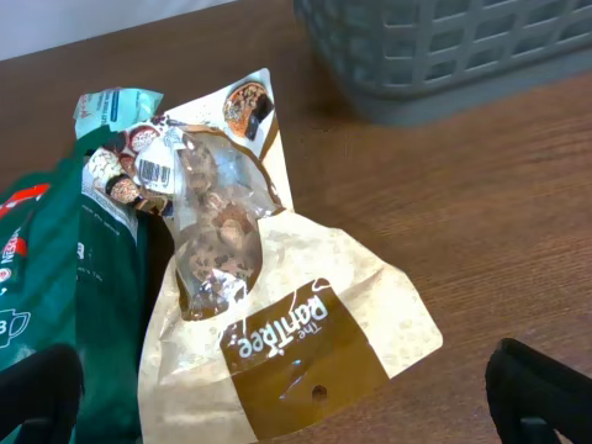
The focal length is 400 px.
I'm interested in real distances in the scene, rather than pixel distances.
Q1. Please compute the straight-line distance between the spot at pixel 505,178 and the spot at pixel 321,96. No need to be exact.
A1. 176 millimeters.

Q2. Give the depth of the spot at pixel 421,54 relative to the camera. No need to be exact.
A2. 266 millimeters.

Q3. Which one is more distant from the lens: the spot at pixel 505,178 or the spot at pixel 321,96?
A3. The spot at pixel 321,96.

Q4. The spot at pixel 262,254 vs the spot at pixel 67,30: is the first one nearer the camera?
A4. Yep.

Q5. Compared with the spot at pixel 535,65, is the spot at pixel 104,258 closer to the camera?
A5. Yep.

Q6. How far are the spot at pixel 535,65 and the spot at pixel 262,254 from each other? No need to be exact.
A6. 260 millimeters.

